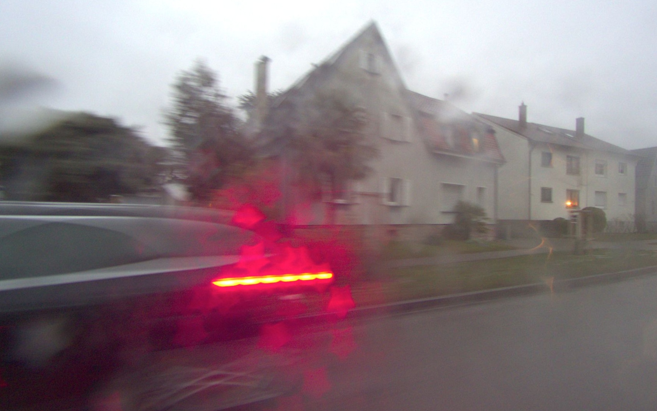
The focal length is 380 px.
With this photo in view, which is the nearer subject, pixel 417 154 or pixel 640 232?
pixel 417 154

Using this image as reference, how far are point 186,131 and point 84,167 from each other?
4.38m

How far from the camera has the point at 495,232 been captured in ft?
76.9

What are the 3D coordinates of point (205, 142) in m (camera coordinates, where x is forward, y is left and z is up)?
(13.71, 4.44, 2.19)

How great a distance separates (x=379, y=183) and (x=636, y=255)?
31.1ft

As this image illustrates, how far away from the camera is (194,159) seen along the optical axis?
13.8m

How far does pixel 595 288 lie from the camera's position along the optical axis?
332 inches

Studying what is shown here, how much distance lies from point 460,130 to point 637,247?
9.57m

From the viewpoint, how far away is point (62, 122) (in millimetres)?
9621

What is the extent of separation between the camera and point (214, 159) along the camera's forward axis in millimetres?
13337

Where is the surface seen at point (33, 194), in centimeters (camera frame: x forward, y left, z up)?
(881, 691, 25)

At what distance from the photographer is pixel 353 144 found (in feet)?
40.7

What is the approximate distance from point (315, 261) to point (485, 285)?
233 inches

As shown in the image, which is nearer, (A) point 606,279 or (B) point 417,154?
(A) point 606,279

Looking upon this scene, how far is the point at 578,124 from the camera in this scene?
14.4m

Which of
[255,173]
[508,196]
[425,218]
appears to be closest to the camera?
[255,173]

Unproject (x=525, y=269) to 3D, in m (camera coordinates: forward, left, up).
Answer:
(9.73, -4.99, -1.56)

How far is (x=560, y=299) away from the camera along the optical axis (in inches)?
281

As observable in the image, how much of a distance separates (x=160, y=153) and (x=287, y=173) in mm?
4902

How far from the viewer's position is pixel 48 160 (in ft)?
28.6

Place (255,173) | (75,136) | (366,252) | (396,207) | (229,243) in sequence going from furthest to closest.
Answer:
1. (396,207)
2. (255,173)
3. (75,136)
4. (366,252)
5. (229,243)

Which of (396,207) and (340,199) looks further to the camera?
(396,207)

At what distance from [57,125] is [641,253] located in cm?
1891
